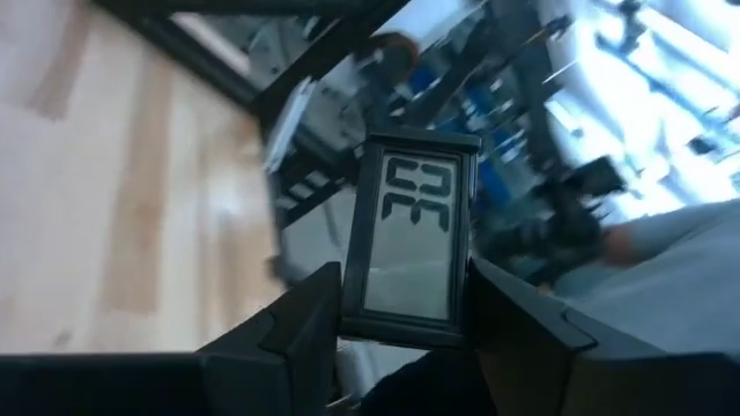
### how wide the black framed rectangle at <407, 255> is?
1.3 in.

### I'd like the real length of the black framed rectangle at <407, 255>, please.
2.4 in.

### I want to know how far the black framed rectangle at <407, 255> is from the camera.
4.1 in.

